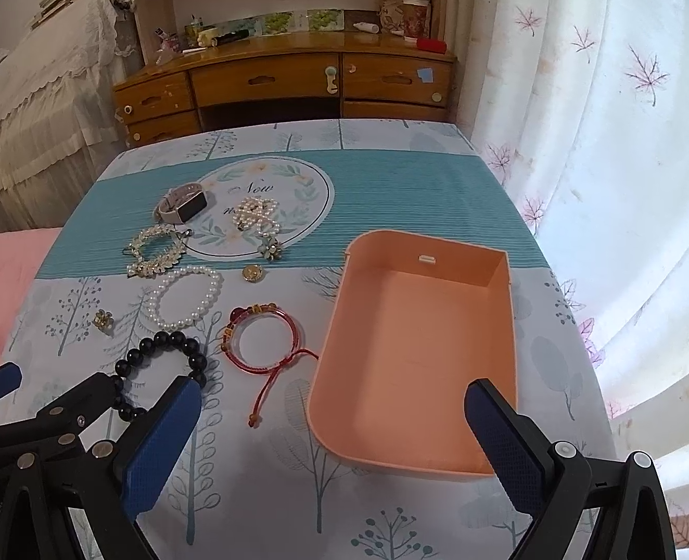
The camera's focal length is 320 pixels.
Determine whether the point at 256,509 or the peach box at 415,353 is closer to the camera.
Answer:
The point at 256,509
From the viewpoint of this shot, is the point at 167,515 under 90 millimeters away? Answer yes or no.
Answer:
No
Checking: how far is the point at 499,501 from my camera right now?
Answer:
164 millimeters
How far would I have to move to get from the peach box at 415,353 to the point at 184,328 in a straight line?
Answer:
198 millimeters
So is the point at 184,328 further from the camera than 500 millimeters, would you say? Answer yes or no.
Answer:
No
Nearer to camera: the point at 493,189, or the point at 492,378?
Answer:
The point at 492,378
What distance is the point at 585,361 from the camera at?
Answer:
229 millimeters
